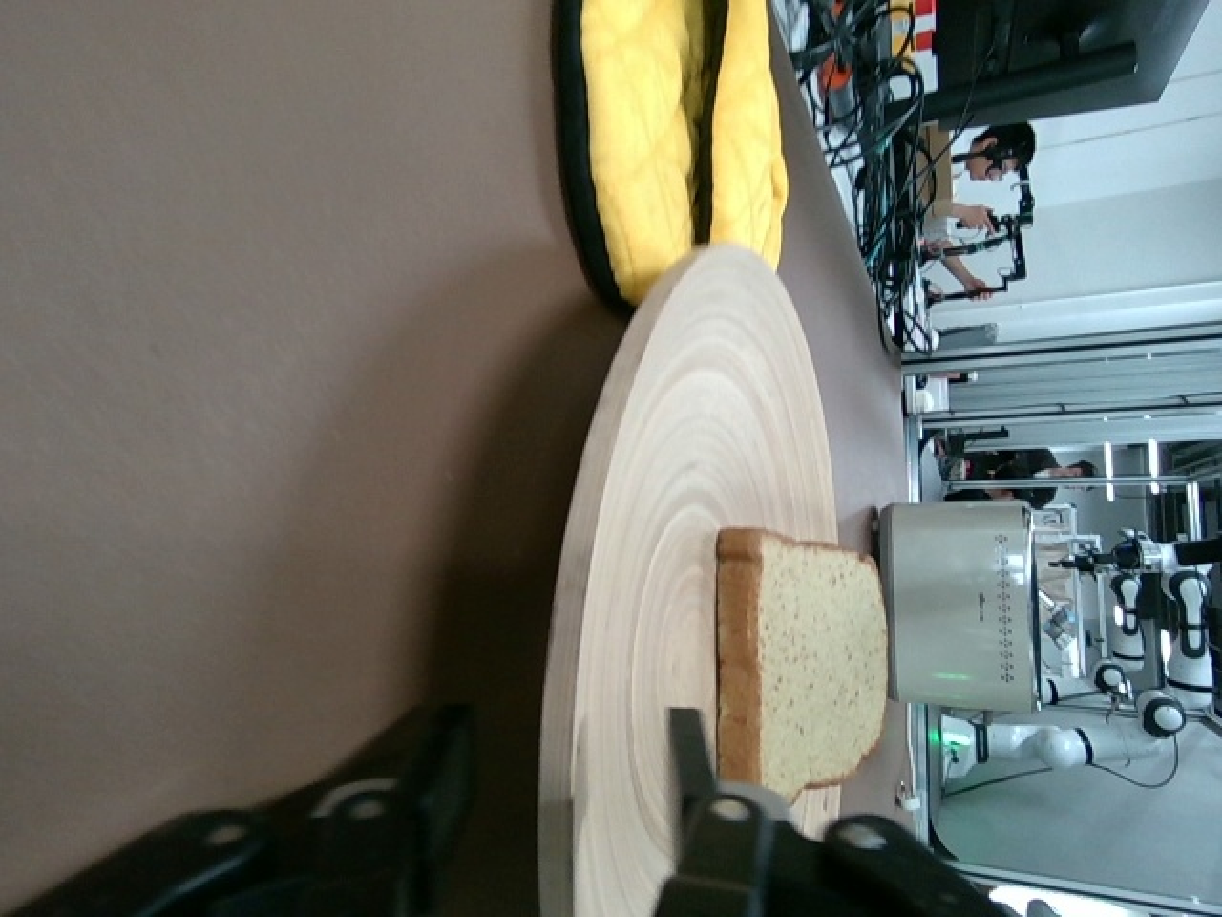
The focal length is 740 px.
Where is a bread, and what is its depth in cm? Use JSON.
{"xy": [799, 602], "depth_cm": 32.0}
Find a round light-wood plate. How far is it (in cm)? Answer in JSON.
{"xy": [707, 440], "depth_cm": 27.6}
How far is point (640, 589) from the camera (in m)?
0.229
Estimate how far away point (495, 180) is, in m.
0.190
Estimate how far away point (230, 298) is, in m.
0.119
